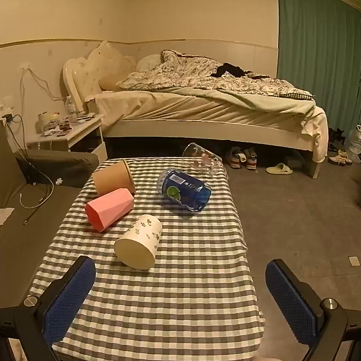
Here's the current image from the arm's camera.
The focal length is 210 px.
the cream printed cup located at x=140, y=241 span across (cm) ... 6.3
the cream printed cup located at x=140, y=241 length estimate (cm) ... 9.6
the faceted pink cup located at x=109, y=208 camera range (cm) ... 38.8
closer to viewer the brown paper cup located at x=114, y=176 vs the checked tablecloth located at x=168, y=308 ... checked tablecloth
